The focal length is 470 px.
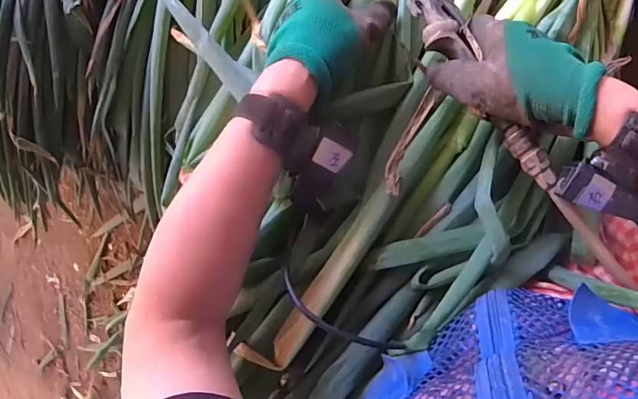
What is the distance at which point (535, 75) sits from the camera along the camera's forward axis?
0.973ft

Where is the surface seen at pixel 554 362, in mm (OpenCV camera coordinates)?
(129, 98, 237)

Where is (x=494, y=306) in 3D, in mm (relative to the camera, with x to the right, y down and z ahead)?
(131, 85, 340)

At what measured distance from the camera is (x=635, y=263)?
1.191 ft

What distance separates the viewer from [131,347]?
0.959 feet

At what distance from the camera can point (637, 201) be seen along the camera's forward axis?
0.954 feet

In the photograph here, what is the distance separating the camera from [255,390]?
39.4 centimetres

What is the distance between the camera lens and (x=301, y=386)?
1.251 ft

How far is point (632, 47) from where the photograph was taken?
49.3 centimetres

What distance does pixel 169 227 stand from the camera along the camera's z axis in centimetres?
30.8

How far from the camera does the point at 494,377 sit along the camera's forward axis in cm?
23.5

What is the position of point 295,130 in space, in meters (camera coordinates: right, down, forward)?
(-0.017, -0.049, 0.339)
